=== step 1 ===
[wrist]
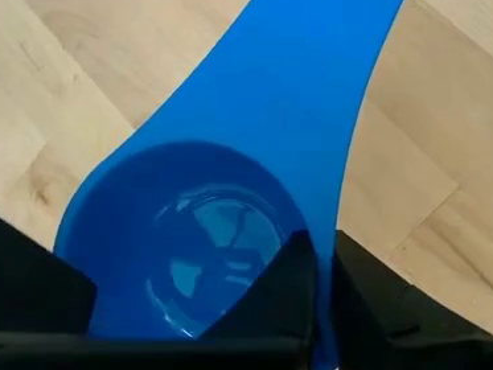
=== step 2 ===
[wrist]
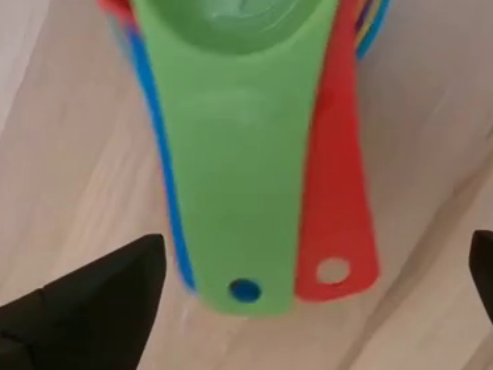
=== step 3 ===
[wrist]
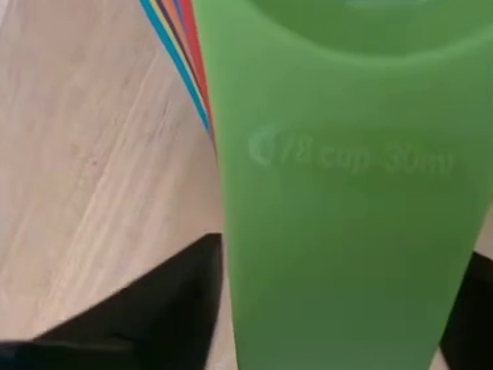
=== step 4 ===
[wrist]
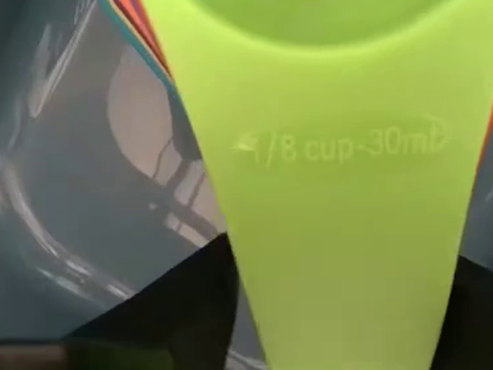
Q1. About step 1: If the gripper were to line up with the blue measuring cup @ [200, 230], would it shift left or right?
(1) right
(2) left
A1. 2

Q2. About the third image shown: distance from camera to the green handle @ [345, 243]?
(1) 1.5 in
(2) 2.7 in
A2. 2

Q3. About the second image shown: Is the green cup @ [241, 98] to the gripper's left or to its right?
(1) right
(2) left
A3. 2

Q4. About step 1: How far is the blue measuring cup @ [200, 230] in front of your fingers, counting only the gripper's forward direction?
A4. 0.7 in

